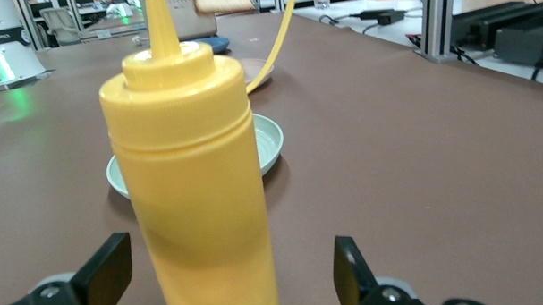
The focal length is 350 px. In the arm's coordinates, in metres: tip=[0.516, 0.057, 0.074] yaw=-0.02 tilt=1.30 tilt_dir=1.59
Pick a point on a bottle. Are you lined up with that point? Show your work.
Bottle: at (194, 197)
Spot straight below the gripper: (236, 243)
Gap right in the picture ≈ -0.008 m
Gap up in the picture ≈ -0.020 m (measured in the arm's xy plane; from this camera angle, the point appears above the landing spot)
Picture right, in the arm's axes = (cos(yaw), sin(yaw)) = (cos(-0.02), sin(-0.02)) = (1.000, -0.020)
Picture up, in the arm's axes = (-sin(yaw), cos(yaw)) = (0.020, 1.000)
Move = gap right * picture right + gap up * picture up = -0.008 * (1.000, -0.020) + (-0.020) * (0.020, 1.000) = (-0.008, -0.020) m
Goal = tip + move = (0.516, 0.057) + (-0.008, -0.020) = (0.508, 0.037) m
Length of the move = sqrt((-0.008)^2 + (-0.020)^2) = 0.022 m
Lined up (within 0.02 m)? 0.022 >= 0.02, so no
